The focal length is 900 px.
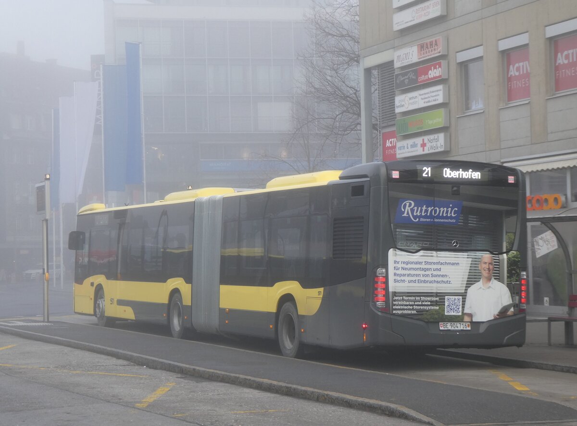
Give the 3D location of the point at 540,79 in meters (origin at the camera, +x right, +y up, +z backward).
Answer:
(5.72, 3.03, -20.36)

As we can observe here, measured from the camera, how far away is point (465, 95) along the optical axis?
909 inches

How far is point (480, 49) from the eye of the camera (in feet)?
72.7

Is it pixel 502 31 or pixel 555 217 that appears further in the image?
pixel 502 31

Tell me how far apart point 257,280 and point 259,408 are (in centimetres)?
666

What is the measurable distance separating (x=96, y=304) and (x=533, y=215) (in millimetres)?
11210

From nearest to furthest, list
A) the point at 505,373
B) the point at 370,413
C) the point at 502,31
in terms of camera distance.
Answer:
the point at 370,413 < the point at 505,373 < the point at 502,31

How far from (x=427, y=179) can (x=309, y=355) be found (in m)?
3.81

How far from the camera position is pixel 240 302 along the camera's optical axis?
642 inches

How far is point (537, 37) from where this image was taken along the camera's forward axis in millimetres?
20344

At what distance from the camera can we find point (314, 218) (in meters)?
14.0

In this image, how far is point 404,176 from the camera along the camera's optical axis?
12.7 m

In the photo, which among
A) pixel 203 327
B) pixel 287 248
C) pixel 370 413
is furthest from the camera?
pixel 203 327

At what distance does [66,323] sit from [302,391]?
569 inches

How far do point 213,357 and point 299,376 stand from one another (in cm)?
284

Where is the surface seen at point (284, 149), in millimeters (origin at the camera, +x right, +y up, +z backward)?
(-337, 5248, -73750)

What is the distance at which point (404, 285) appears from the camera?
12.5 meters

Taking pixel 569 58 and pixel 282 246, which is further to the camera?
pixel 569 58

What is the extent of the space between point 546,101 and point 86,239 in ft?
40.3

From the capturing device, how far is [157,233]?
789 inches

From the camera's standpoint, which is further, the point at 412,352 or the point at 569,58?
the point at 569,58

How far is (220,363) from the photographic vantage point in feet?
42.5

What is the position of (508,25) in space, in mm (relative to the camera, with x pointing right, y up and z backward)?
(5225, 4450, -21219)
